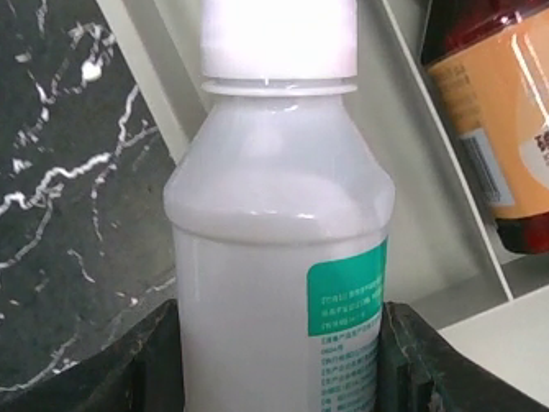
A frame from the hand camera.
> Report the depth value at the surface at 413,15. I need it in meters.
0.202
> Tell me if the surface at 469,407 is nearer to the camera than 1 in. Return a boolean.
False
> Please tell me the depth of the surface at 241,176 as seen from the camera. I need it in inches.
4.3
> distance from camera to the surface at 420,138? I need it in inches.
8.2
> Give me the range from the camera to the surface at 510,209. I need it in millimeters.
173
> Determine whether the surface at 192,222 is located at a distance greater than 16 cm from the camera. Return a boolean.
False
